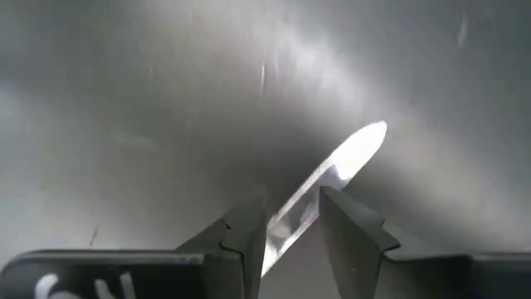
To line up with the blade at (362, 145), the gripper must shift right.
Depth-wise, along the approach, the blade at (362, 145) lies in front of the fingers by 47 millimetres.
